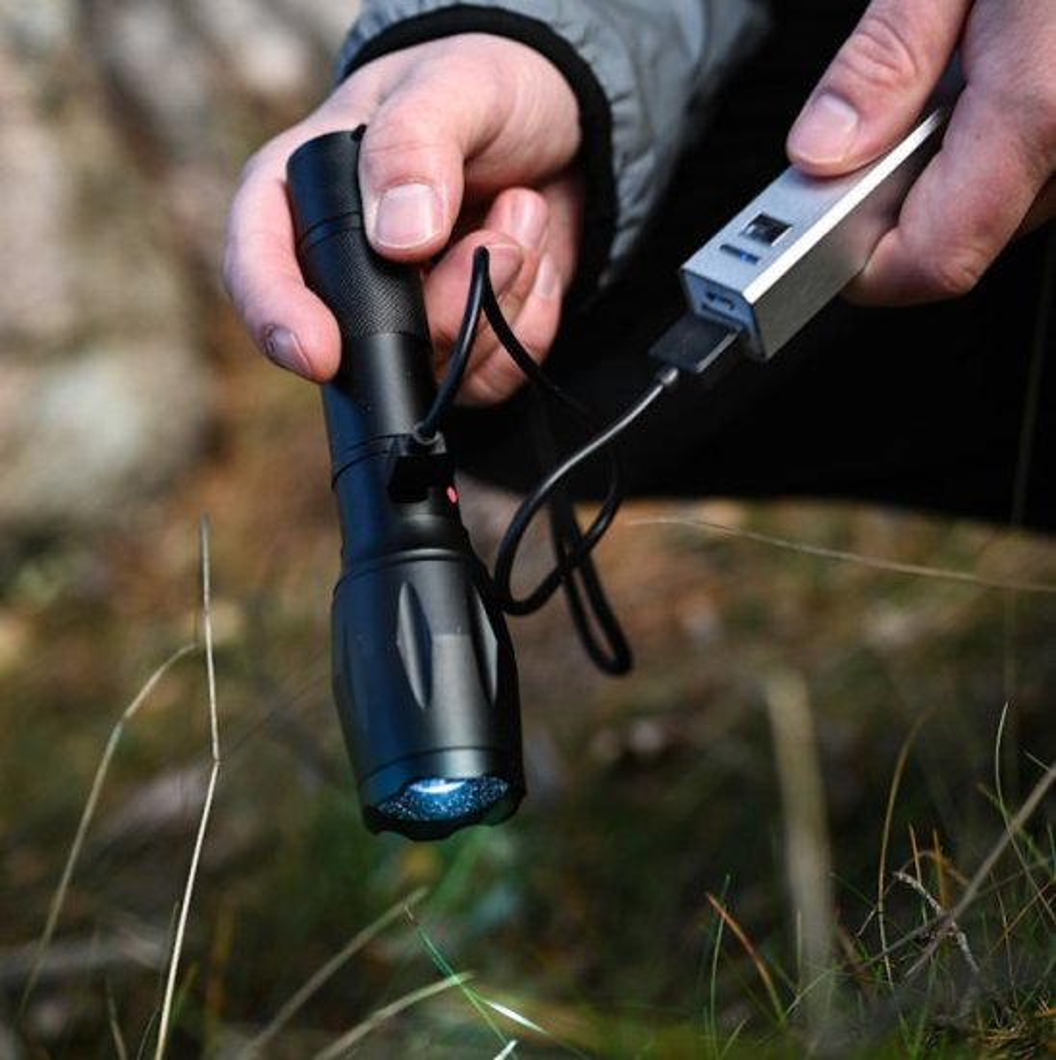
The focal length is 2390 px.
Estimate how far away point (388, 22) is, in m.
0.585
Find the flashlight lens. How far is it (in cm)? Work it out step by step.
Position in the image: (444, 798)
Opposite edges: (378, 808), (507, 789)
Span in pixels = sqrt((507 - 378)**2 + (808 - 789)**2) = 130 px
Physical span ~ 2.5 cm
Distance from the camera = focal length * physical span / span in pixels = 2390 * 2.5 / 130 = 46.0 cm
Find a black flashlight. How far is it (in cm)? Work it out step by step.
Position in the image: (403, 540)
Opposite edges: (328, 135), (449, 829)
Span in pixels = sqrt((449 - 328)**2 + (829 - 135)**2) = 704 px
Physical span ~ 13.9 cm
Distance from the camera = focal length * physical span / span in pixels = 2390 * 13.9 / 704 = 47.2 cm
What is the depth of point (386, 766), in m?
0.455
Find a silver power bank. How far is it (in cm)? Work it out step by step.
Position in the image: (802, 243)
Opposite edges: (706, 318), (949, 112)
Span in pixels = sqrt((949 - 706)**2 + (318 - 112)**2) = 319 px
Physical span ~ 6.8 cm
Distance from the camera = focal length * physical span / span in pixels = 2390 * 6.8 / 319 = 50.9 cm
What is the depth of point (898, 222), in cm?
52.5
